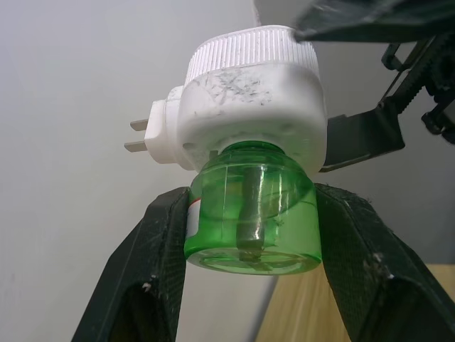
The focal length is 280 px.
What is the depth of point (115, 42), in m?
0.233
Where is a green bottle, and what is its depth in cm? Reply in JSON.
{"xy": [252, 224], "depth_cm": 7.1}
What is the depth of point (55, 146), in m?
0.177
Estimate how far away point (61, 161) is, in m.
0.178
